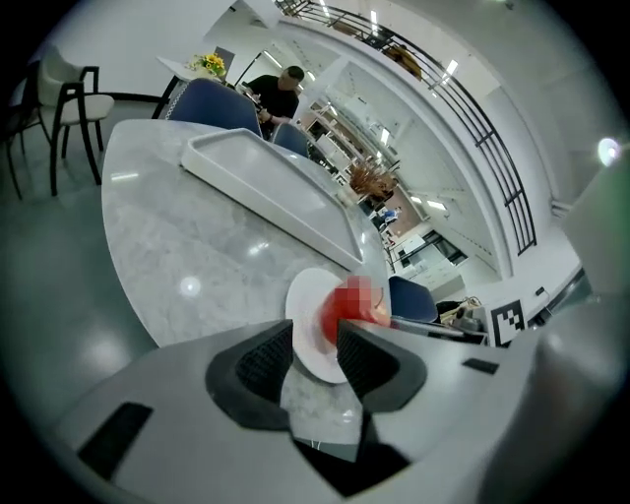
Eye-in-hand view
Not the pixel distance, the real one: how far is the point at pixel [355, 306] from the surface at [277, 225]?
16.5cm
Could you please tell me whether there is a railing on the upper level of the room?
Yes, a dark railing runs along the upper level.
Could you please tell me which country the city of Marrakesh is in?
Morocco
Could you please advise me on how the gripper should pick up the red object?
Center the open jaws around it and close them gently, taking care not to tip the white plate beneath it.
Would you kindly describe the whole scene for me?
A gripper with two dark jaws is reaching over a pale, marbled table that holds a long white tray and a round white plate with a red object. Chairs stand around the table, and a person in dark clothing is in the background near some yellow flowers. The room is bright and open, with a dark railing along an upper level.
